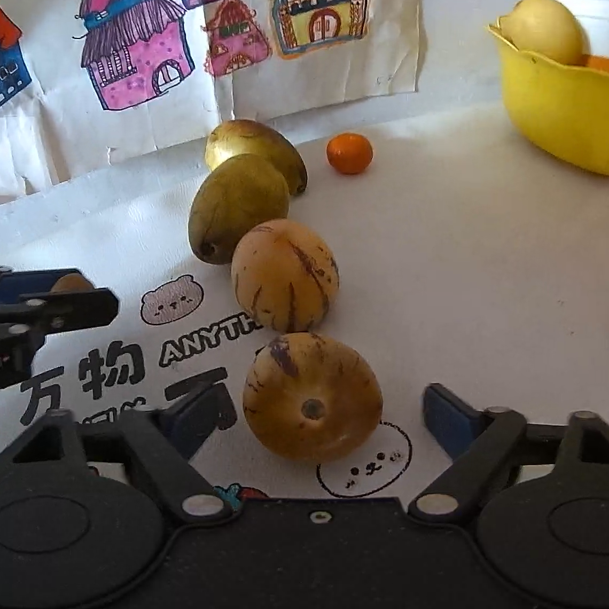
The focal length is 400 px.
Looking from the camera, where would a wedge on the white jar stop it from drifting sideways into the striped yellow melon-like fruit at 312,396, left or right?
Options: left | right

left

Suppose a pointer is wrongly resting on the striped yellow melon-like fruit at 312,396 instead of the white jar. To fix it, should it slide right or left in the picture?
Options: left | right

right

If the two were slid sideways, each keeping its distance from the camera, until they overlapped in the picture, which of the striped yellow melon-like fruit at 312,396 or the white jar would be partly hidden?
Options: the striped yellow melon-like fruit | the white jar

the white jar

